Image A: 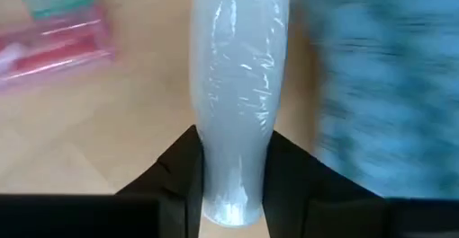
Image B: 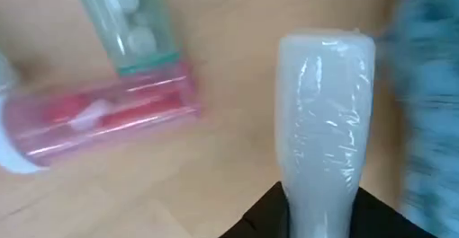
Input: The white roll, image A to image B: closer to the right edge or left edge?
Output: Right edge.
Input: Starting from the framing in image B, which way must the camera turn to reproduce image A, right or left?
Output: Right.
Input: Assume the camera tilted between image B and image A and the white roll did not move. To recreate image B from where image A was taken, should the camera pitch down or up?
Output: Up.
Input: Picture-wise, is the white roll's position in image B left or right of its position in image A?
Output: Right.
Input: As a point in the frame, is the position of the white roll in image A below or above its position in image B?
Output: Above.
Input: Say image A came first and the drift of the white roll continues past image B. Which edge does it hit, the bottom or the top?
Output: The bottom.
